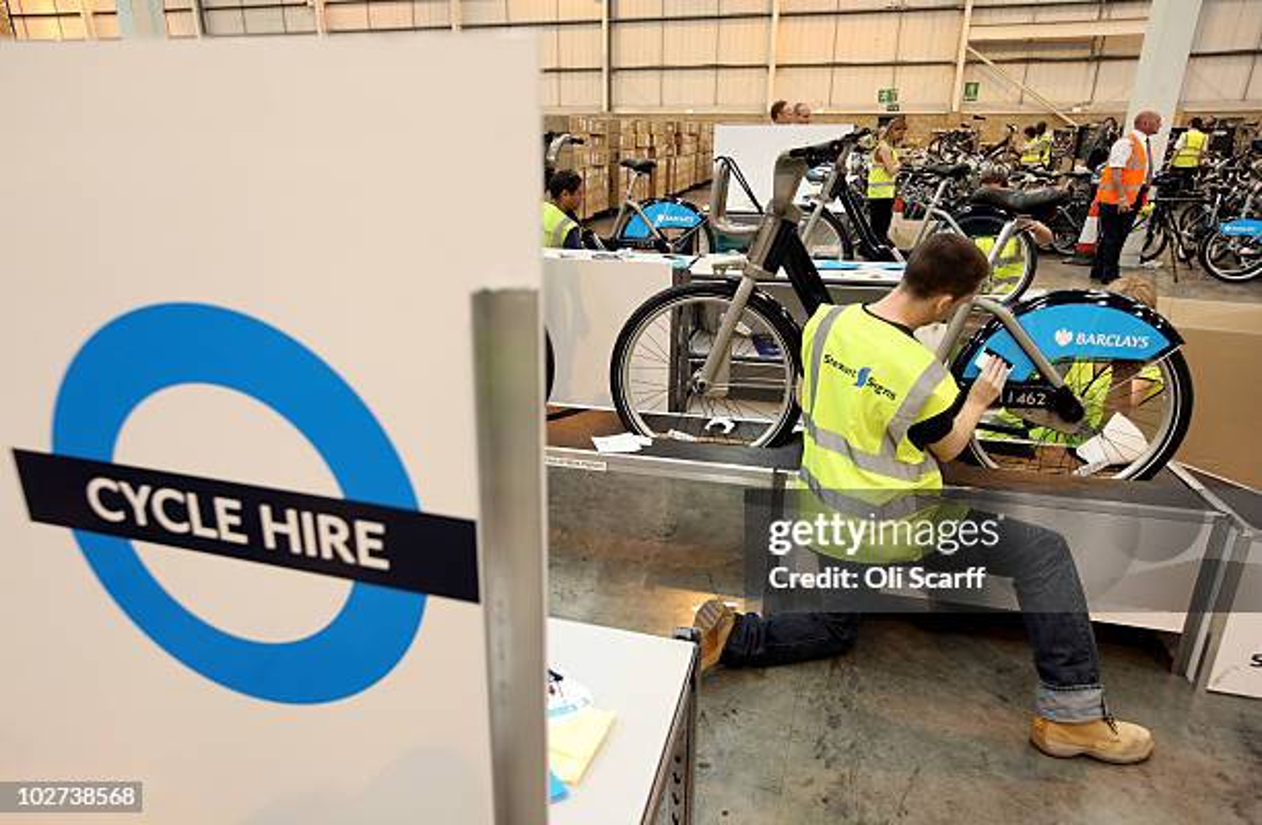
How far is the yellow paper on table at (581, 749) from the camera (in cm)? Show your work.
Endpoints: (576, 710), (576, 785)
Physical size: about 10.8 cm
Size in the image = 785 - 710 = 75 px
Focal length: about 760 px
Distance from the camera = focal length * physical size / size in the image = 760 * 10.8 / 75 = 109.4 cm
